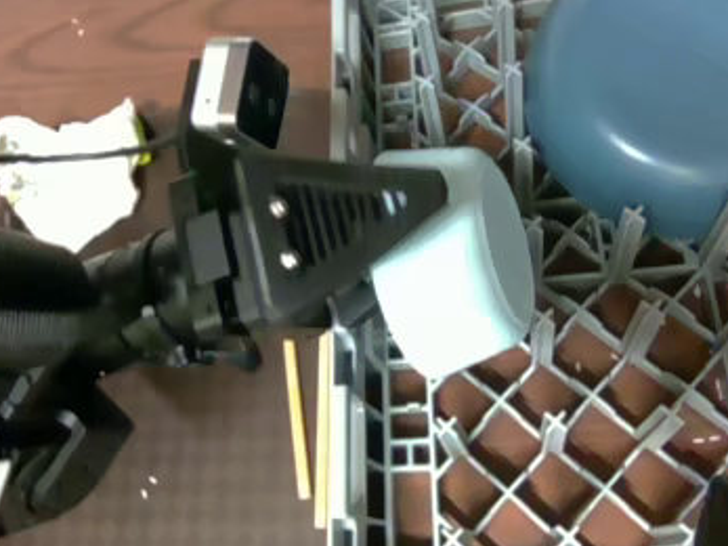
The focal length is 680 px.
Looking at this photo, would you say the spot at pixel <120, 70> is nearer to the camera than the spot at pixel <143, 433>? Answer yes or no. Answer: no
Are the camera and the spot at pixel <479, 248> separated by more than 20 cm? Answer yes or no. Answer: yes
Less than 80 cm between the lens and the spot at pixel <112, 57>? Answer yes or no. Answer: yes
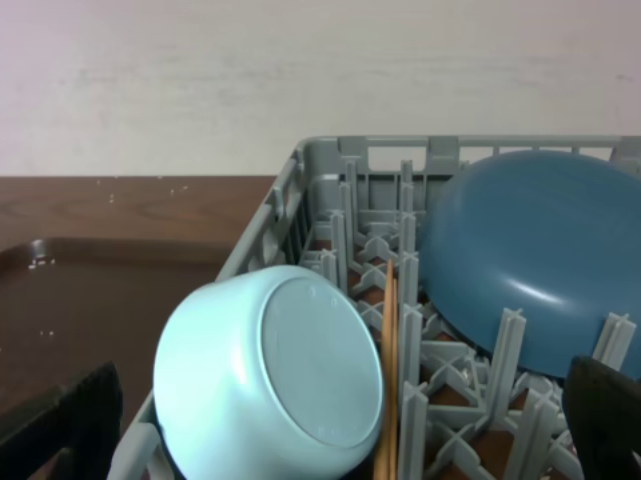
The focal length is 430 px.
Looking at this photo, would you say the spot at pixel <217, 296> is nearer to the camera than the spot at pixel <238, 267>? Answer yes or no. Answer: yes
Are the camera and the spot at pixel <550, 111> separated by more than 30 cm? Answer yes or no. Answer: yes
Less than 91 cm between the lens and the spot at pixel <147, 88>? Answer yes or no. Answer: yes
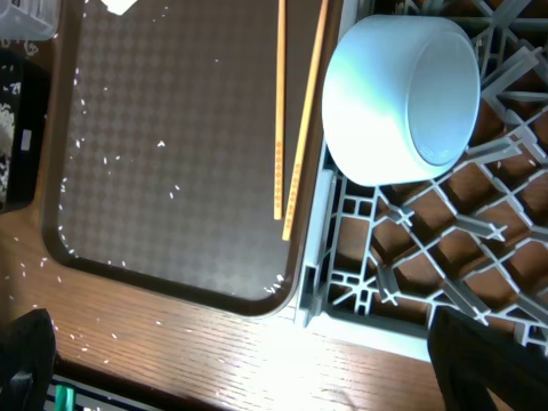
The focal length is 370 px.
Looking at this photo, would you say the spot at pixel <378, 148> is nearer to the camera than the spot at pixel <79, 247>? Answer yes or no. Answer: yes
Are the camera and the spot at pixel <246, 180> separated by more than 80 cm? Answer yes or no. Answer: no
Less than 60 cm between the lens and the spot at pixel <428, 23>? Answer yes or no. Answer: yes
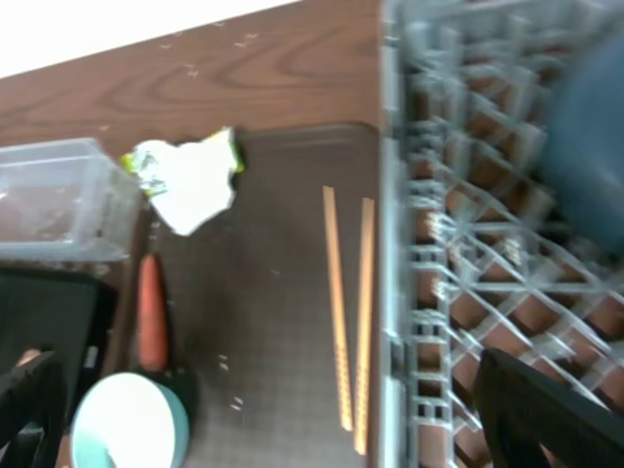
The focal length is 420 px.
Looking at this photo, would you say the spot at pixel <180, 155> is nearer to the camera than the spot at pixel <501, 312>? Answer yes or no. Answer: no
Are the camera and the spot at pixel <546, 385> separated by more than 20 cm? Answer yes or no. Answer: no
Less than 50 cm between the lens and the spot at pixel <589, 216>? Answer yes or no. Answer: yes
